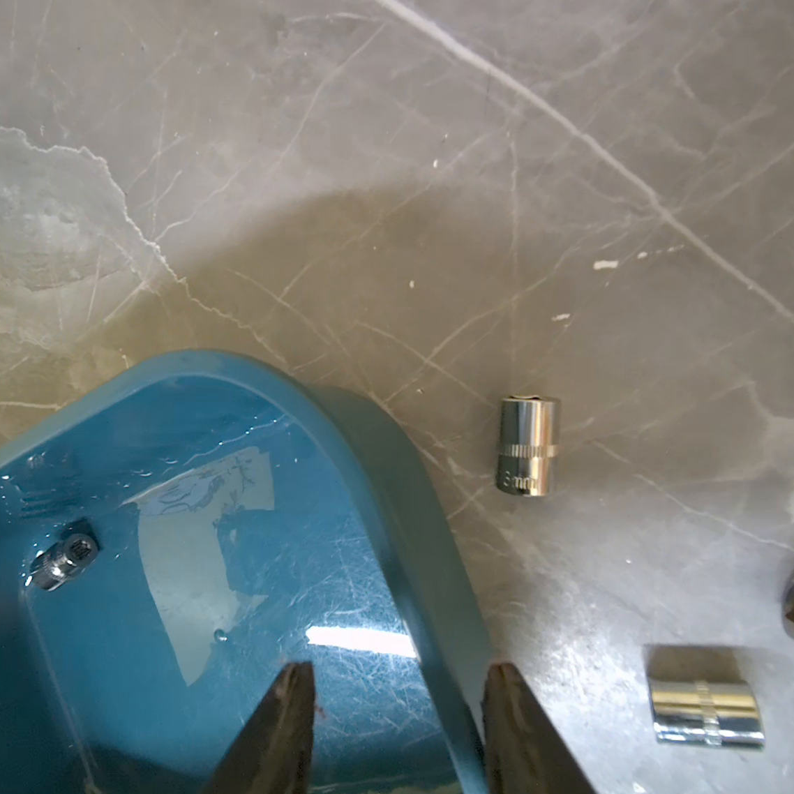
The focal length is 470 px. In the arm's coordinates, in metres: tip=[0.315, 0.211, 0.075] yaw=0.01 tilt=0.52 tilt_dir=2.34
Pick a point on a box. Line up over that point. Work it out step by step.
Box: pixel (180, 615)
Where the gripper would land: (460, 563)
Error right in the picture ≈ -0.118 m
Error up in the picture ≈ -0.037 m
Picture right, in the arm's axes = (cos(yaw), sin(yaw)) = (cos(0.01), sin(0.01)) = (1.000, 0.010)
Picture up, in the arm's axes = (-sin(yaw), cos(yaw)) = (-0.010, 1.000)
Move = error right · picture right + error up · picture up = -0.118 · (1.000, 0.010) + (-0.037) · (-0.010, 1.000) = (-0.118, -0.038) m
New position = tip + move = (0.315, 0.211) + (-0.118, -0.038) = (0.197, 0.173) m
Length of the move = √((-0.118)² + (-0.038)²) = 0.124 m
Lined up already (within 0.02 m)? 0.124 ≥ 0.02, so no
